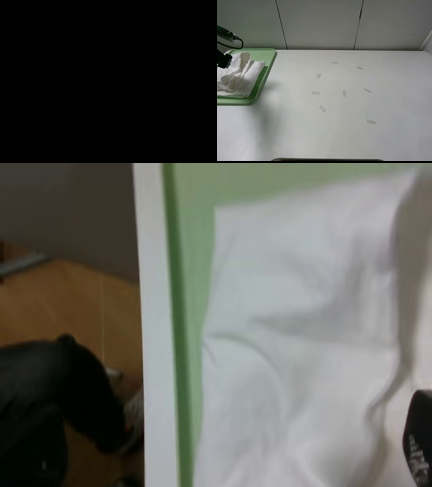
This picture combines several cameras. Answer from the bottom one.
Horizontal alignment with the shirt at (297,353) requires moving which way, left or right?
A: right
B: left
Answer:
A: right
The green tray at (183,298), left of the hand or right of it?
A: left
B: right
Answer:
A: left
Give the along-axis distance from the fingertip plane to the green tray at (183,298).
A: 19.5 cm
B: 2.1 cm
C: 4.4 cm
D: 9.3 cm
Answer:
A: 19.5 cm
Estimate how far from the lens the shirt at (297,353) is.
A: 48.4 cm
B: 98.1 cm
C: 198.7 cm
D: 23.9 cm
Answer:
D: 23.9 cm
